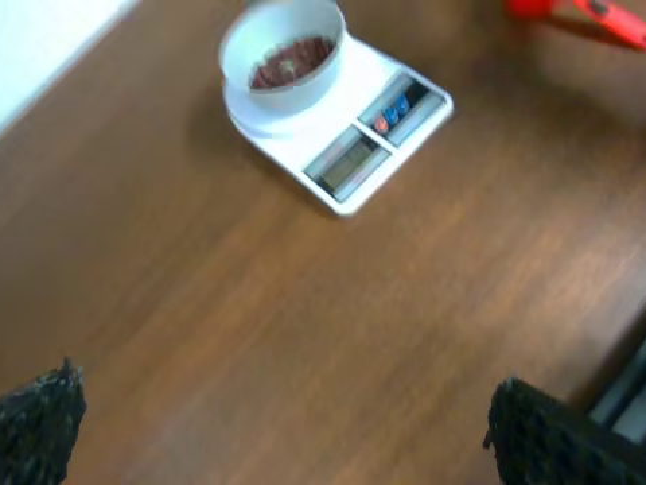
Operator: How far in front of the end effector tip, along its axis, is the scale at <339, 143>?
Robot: 34 centimeters
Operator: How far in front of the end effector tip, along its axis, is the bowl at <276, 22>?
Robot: 43 centimeters
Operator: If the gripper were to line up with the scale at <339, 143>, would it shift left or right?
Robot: Right
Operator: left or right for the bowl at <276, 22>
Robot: Left
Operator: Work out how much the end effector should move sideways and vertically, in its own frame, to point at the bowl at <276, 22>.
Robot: Left by 2 centimeters, up by 8 centimeters
